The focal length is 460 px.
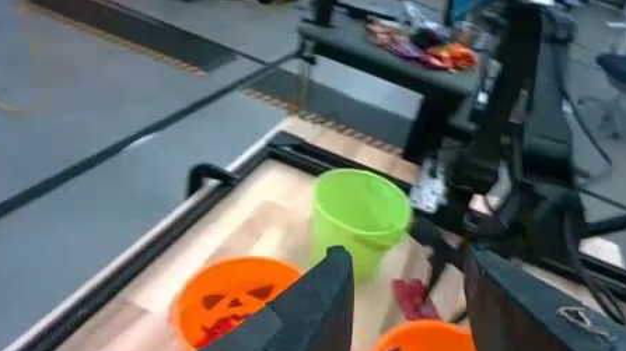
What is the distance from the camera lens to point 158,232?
669mm

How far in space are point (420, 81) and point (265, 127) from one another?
1.694 meters

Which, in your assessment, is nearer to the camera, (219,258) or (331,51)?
(219,258)

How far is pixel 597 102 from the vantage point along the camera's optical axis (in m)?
4.182

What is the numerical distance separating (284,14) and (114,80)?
2.129 meters

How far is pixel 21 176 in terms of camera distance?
1.983m

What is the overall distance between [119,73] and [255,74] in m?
0.834

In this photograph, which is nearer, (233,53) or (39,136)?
(39,136)

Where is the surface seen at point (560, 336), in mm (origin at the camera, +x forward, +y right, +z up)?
(60, 35, -23)

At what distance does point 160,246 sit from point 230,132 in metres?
1.946

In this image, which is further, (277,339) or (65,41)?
(65,41)

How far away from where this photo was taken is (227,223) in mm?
726

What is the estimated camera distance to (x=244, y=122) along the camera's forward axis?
266.9cm

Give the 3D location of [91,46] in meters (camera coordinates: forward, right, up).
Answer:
(3.066, -1.382, 0.813)

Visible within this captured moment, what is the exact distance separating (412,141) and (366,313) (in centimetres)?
57.0

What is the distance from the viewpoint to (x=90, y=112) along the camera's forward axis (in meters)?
2.465

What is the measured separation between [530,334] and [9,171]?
2.302m

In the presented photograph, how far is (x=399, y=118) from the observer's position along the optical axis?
119.24 inches

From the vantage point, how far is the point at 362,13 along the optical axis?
1.281 m

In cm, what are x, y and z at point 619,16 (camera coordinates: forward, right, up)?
(461.7, 336.7, 176.6)

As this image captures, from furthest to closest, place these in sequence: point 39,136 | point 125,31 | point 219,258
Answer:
point 125,31 > point 39,136 > point 219,258

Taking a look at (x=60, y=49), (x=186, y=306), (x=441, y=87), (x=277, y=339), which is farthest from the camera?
(x=60, y=49)

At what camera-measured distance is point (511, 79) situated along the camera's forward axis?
2.168 ft
